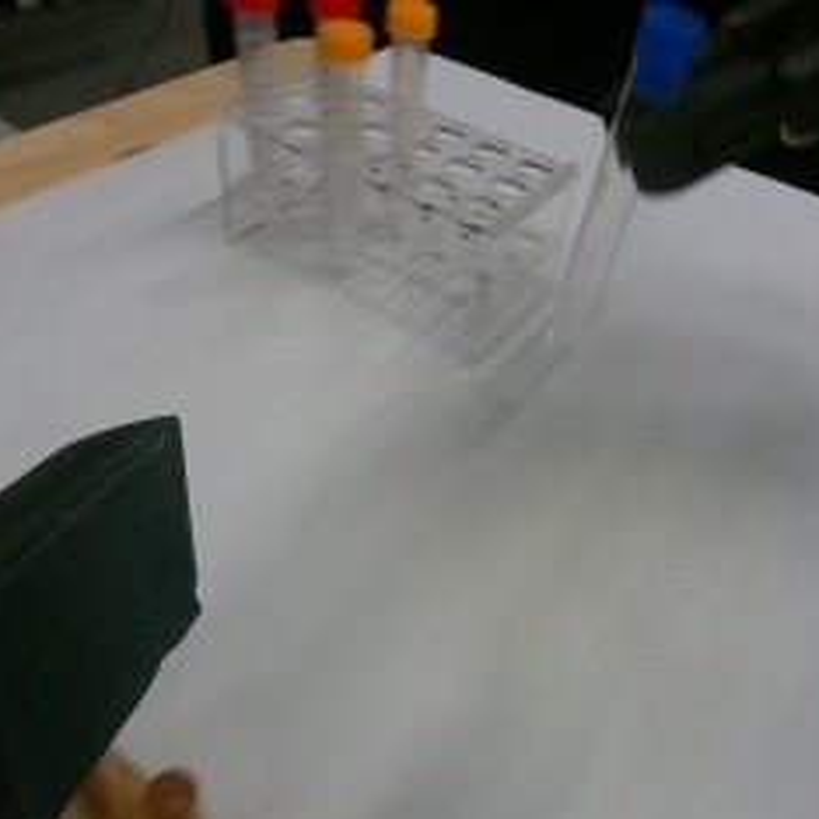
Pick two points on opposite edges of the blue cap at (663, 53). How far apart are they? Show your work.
Real size ≈ 1.5 cm
Edges: (637, 44), (690, 62)
Apparent size = √((690 - 637)² + (62 - 44)²) = 56 px
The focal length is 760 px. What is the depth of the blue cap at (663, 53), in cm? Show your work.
Distance = focal length · real size / apparent size = 760 · 1.5 / 56 = 20.4 cm
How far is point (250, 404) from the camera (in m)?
0.320
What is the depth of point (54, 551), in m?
0.064
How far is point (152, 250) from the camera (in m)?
0.385
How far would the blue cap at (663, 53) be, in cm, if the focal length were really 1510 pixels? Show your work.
Distance = focal length · real size / apparent size = 1510 · 1.5 / 56 = 40.4 cm
